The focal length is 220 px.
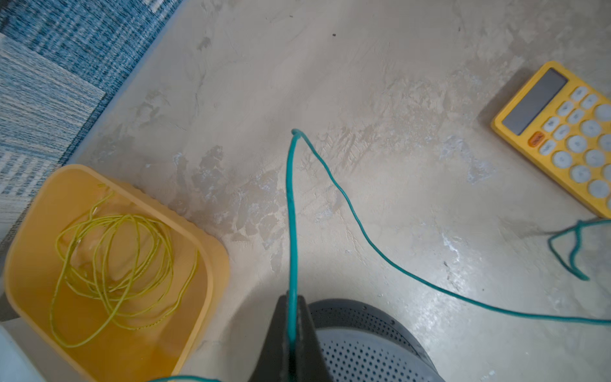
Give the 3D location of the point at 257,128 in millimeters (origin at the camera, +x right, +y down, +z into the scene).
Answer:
(-65, -78, 283)

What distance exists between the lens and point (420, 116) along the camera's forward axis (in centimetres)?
26.2

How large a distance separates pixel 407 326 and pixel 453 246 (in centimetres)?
9.3

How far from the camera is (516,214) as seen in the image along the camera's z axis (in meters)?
0.240

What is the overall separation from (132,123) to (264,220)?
0.803ft

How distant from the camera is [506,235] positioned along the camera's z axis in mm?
239

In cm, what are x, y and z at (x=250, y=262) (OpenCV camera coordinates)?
(-6.8, 8.1, 26.5)

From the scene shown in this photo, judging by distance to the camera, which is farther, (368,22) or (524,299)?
(368,22)

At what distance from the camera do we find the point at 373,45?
278mm

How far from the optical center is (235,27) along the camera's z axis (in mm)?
305

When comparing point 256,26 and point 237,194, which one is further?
point 256,26

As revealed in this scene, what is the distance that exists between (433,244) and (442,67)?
0.194m

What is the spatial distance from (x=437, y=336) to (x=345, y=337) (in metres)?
0.119

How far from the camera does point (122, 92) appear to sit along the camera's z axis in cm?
31.8

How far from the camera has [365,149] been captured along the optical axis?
0.869 ft

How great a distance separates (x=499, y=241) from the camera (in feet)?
0.785

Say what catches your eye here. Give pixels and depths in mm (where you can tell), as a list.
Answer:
- yellow bin (129,350): 242 mm
- yellow cable (116,263)
- teal cable (290,216)
